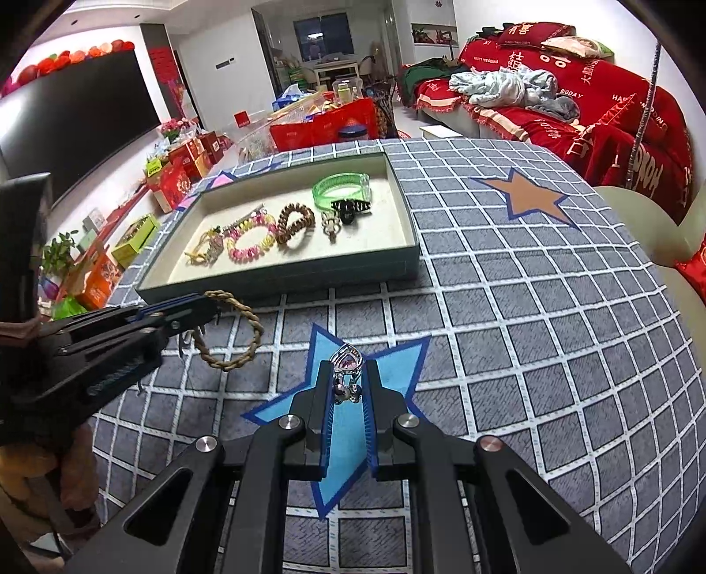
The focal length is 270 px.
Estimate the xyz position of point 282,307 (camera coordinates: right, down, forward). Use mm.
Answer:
(-53, 5, 226)

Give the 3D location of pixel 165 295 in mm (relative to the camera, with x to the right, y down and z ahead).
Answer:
(-184, -7, 233)

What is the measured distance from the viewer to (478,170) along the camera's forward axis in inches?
13.15

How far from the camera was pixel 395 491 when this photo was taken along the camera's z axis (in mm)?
125

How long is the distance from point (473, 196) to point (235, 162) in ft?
8.69

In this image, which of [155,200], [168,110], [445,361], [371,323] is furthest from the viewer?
[168,110]

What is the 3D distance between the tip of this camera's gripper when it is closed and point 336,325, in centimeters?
7.9

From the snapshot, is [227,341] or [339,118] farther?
[339,118]

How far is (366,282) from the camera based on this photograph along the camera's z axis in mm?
225

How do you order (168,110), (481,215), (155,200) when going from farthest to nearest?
1. (168,110)
2. (155,200)
3. (481,215)

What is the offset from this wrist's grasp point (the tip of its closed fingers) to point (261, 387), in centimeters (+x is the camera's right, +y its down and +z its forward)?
(-6.2, 2.5, 5.3)

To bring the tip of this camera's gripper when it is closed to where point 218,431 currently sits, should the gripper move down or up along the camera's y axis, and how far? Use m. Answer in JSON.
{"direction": "down", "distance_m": 0.056}

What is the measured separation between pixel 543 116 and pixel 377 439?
153.6cm

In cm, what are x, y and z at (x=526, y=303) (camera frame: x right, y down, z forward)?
(14.7, 0.2, 18.6)

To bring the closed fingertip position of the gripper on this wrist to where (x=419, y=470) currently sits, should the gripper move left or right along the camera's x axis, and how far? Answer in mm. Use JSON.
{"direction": "right", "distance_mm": 17}

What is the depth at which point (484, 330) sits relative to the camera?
0.18 metres

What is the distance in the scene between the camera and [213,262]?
0.931 ft

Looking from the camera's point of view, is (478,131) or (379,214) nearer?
(379,214)

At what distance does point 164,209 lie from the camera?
71.14 inches

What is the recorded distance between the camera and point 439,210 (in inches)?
11.01

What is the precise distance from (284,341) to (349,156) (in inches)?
10.56

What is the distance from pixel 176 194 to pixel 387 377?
2.44 metres

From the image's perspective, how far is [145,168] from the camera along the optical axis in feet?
6.19

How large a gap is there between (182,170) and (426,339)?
8.623 ft

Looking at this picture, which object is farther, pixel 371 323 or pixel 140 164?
pixel 140 164

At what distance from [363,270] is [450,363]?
9.7 centimetres

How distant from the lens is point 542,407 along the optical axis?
135 mm
